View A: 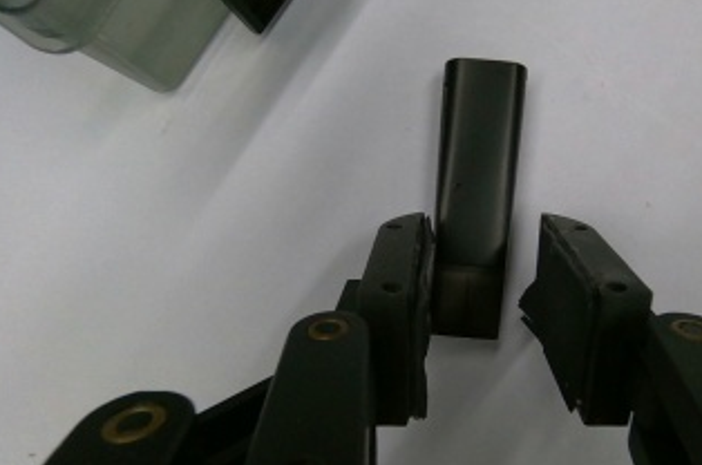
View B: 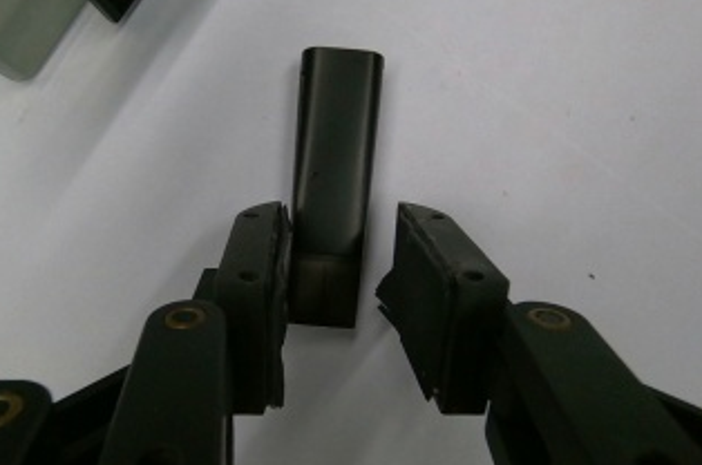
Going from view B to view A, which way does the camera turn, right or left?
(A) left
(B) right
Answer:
(A) left
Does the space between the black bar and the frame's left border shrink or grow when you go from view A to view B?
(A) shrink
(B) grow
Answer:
(A) shrink
